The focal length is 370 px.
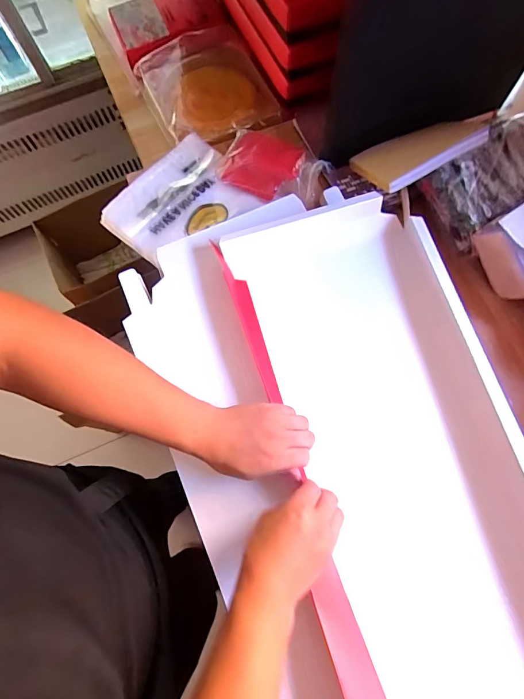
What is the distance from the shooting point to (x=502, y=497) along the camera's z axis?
0.58 metres

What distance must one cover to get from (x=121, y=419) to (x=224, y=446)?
0.10 meters

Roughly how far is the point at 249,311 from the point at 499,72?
1.489 ft

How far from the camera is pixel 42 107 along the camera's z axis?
106.5 centimetres

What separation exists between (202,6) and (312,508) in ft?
2.76

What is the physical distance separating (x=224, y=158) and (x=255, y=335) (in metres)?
0.27

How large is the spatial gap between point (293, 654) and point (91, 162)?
1425 mm

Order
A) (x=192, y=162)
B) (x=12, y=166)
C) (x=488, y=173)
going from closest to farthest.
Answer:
1. (x=488, y=173)
2. (x=192, y=162)
3. (x=12, y=166)

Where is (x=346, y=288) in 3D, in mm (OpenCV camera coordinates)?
(133, -96, 585)

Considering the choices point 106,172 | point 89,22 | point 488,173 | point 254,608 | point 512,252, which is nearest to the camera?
point 254,608

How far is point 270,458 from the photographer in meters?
0.37

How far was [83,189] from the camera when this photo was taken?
4.317ft

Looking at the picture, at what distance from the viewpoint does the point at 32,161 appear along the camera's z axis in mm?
1174

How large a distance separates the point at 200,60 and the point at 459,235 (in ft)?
1.73

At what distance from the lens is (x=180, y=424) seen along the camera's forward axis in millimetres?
358

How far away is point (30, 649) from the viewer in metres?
0.20

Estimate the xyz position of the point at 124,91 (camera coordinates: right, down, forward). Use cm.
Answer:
(-26.5, -49.8, 71.6)

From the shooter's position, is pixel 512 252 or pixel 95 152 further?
pixel 95 152

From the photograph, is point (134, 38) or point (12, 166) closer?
point (134, 38)

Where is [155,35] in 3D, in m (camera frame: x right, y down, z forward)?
(-0.184, -0.546, 0.644)

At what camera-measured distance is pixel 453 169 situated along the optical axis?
480 mm

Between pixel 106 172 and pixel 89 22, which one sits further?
pixel 106 172

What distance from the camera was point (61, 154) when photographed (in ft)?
3.90
